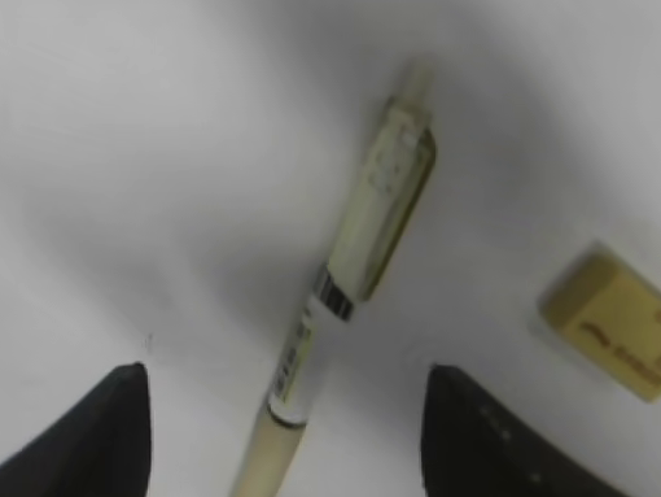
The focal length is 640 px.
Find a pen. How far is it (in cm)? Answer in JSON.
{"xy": [342, 299], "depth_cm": 15.7}
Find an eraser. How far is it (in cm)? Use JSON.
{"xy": [617, 339], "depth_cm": 15.7}
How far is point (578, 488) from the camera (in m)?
0.078
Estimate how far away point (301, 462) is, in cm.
18.3
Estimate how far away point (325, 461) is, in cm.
18.3
